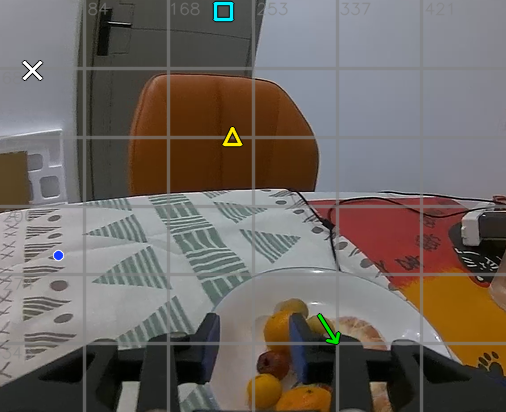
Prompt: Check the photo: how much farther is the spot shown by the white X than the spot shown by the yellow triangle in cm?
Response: 39.9

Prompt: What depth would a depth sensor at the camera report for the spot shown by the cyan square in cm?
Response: 148.4

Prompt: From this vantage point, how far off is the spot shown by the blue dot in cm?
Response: 31.9

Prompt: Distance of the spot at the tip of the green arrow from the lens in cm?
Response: 9.5

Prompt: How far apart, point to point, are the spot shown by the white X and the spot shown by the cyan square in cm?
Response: 97.5

